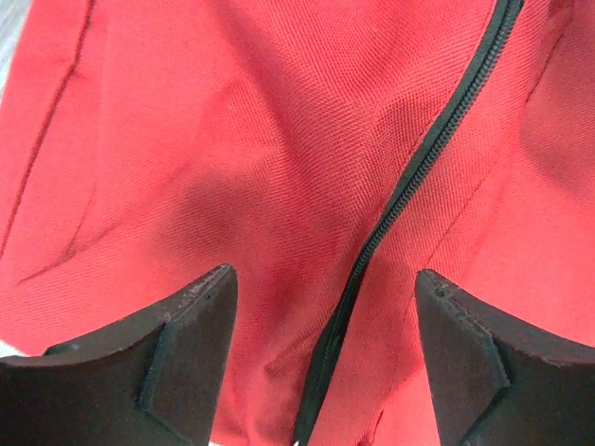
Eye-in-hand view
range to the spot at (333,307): 15cm
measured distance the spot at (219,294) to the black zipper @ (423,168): 8cm
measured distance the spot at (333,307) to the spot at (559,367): 10cm
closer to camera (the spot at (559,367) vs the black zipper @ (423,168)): the spot at (559,367)
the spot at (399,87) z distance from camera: 12cm
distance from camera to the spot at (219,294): 13cm
